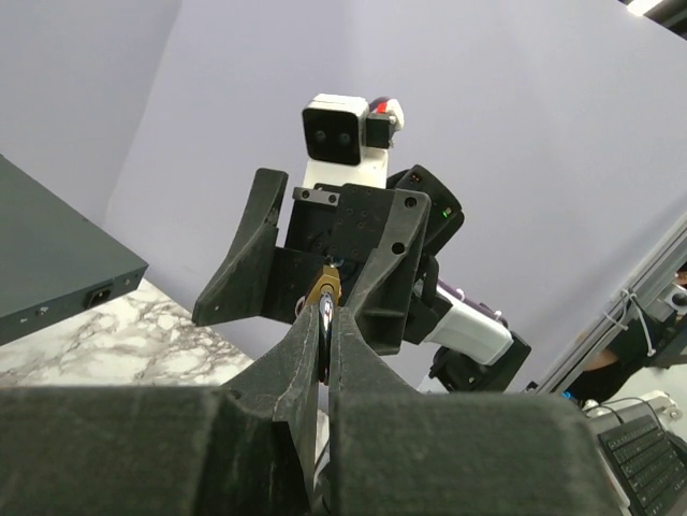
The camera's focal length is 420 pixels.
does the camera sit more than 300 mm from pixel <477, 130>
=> Yes
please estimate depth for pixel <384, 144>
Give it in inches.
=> 11.3
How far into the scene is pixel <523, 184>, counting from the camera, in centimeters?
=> 77.0
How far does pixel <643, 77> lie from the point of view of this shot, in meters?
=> 0.688
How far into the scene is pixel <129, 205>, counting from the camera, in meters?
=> 1.010
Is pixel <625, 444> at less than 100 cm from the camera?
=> Yes
